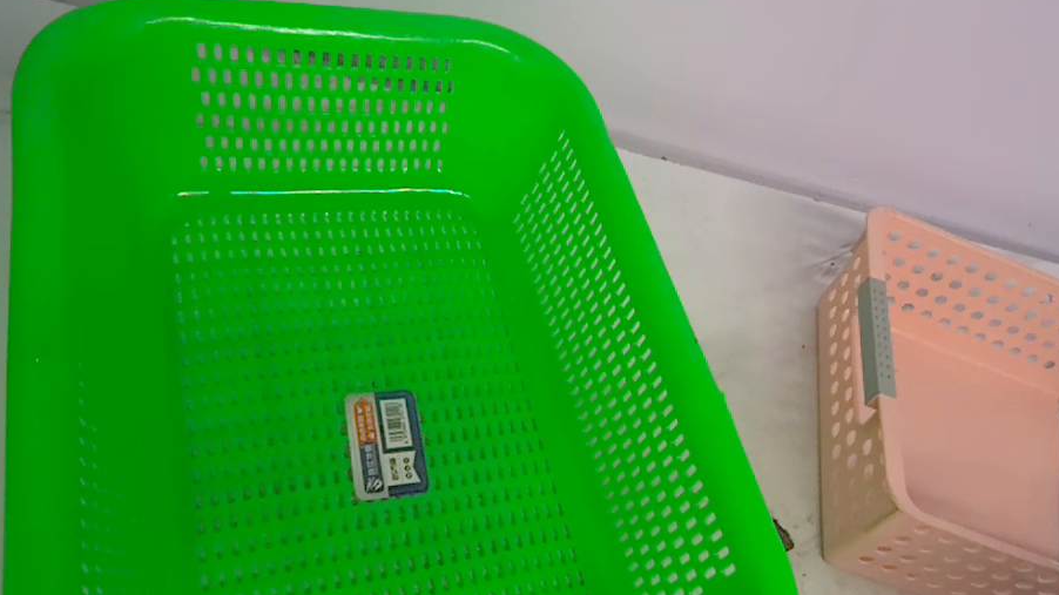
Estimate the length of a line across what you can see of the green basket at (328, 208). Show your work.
True span ~ 26.6 cm
Edges: (7, 474), (750, 474)
Apparent span = 750 - 7 = 743 px
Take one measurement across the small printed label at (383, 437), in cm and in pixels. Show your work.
True span ~ 5.2 cm
Edges: (377, 392), (392, 496)
Apparent span = sqrt((392 - 377)**2 + (496 - 392)**2) = 105 px
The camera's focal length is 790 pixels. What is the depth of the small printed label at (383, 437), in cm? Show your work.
Depth = focal length * true span / apparent span = 790 * 5.2 / 105 = 39.1 cm
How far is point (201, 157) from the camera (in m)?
0.418
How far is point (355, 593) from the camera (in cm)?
35.4
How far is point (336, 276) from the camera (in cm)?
43.6
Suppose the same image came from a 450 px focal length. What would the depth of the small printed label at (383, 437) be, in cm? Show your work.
Depth = focal length * true span / apparent span = 450 * 5.2 / 105 = 22.3 cm
